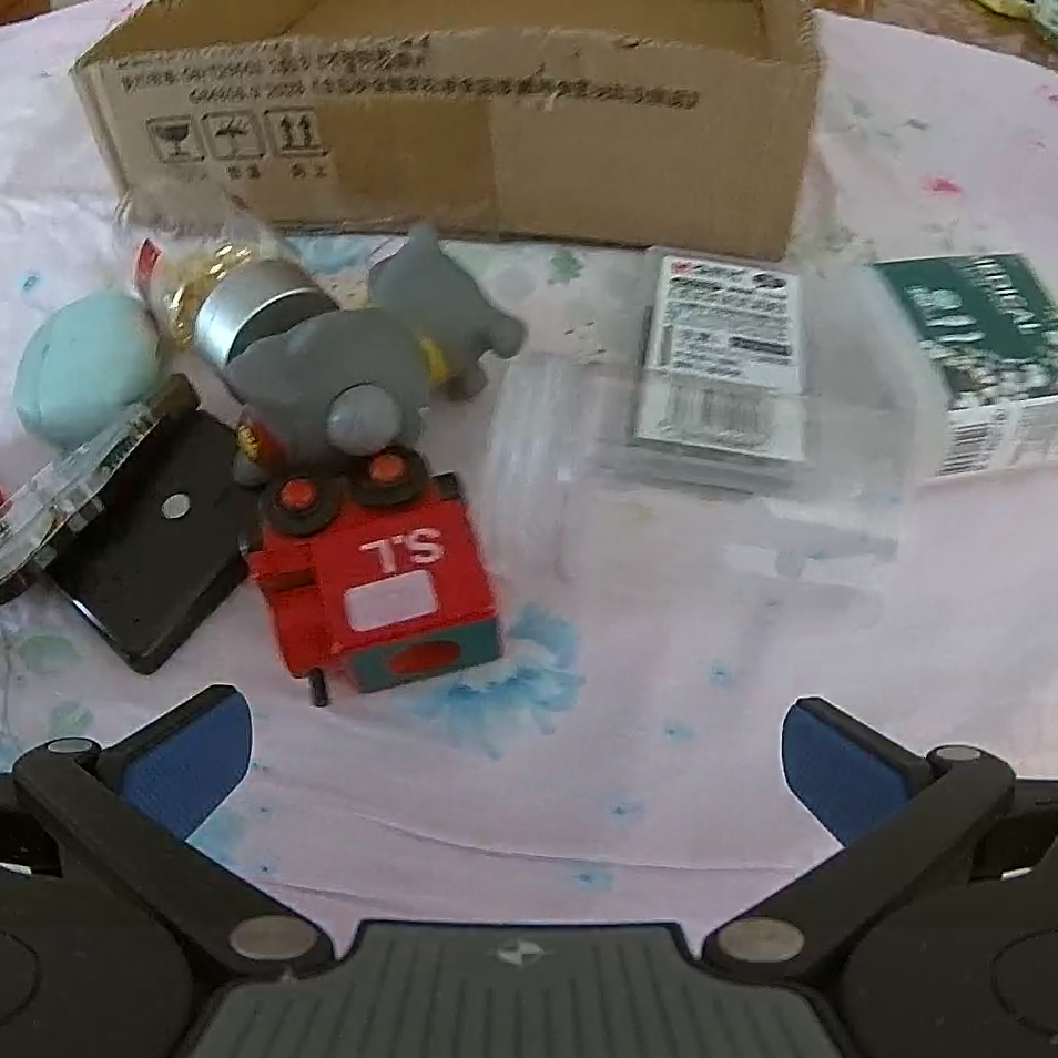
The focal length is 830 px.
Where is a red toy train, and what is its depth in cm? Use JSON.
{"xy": [365, 566], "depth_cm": 17.3}
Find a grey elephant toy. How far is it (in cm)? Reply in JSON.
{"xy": [334, 390], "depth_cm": 18.1}
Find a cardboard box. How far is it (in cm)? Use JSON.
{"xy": [543, 60], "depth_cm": 21.1}
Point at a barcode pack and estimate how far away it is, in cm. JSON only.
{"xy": [1011, 385], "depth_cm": 18.0}
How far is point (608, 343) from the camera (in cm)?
24.7
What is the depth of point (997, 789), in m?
0.076
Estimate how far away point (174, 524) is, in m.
0.204
